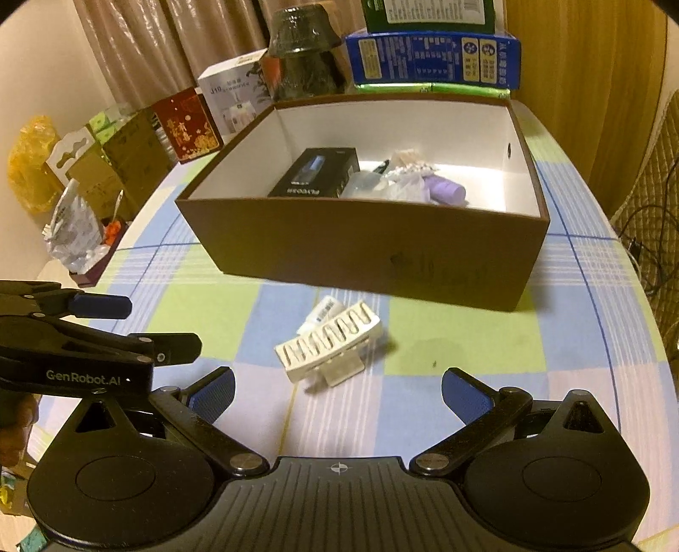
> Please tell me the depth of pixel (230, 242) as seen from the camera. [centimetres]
32.0
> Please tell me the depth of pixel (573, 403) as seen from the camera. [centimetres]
6.8
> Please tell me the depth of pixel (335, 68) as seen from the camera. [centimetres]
46.1
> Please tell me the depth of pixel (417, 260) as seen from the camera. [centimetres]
25.6
